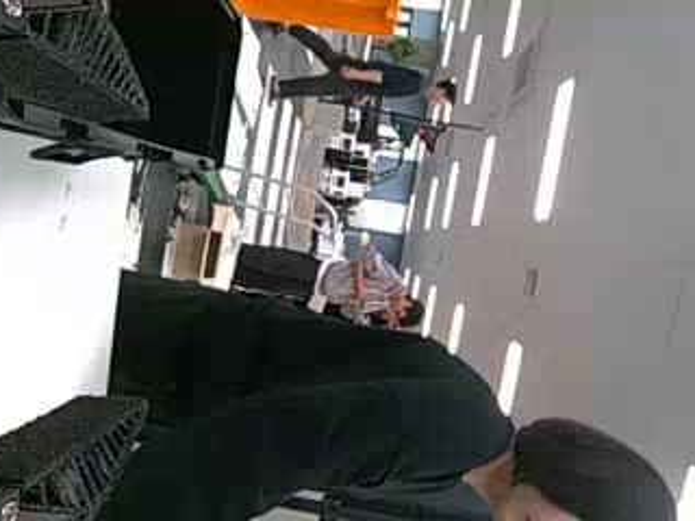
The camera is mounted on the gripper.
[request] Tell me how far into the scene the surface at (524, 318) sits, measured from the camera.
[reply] 449.4 centimeters
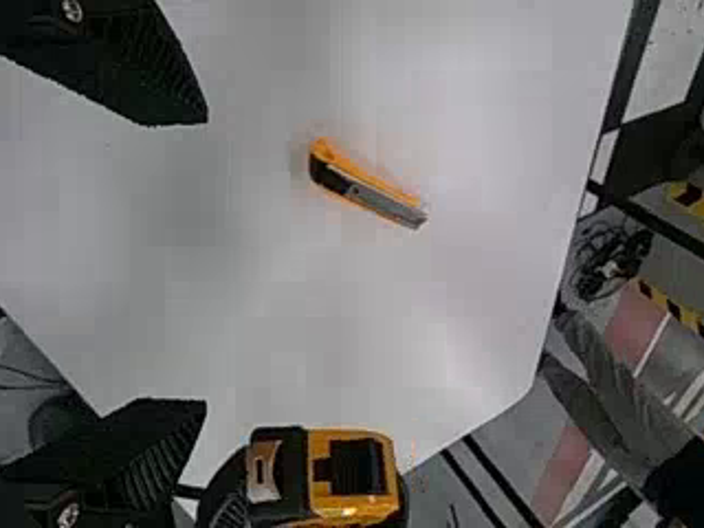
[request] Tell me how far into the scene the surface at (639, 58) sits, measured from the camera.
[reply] 166.1 centimeters
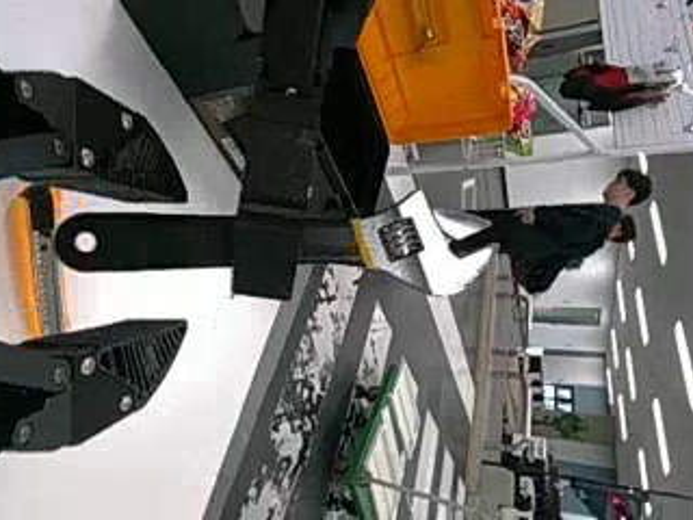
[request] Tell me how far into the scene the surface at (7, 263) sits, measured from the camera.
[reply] 33.9 centimeters
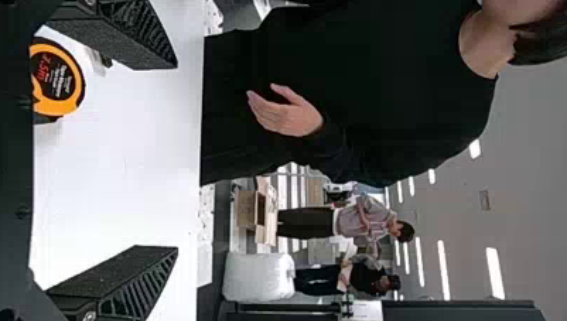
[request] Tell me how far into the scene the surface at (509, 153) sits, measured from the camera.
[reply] 322.2 centimeters
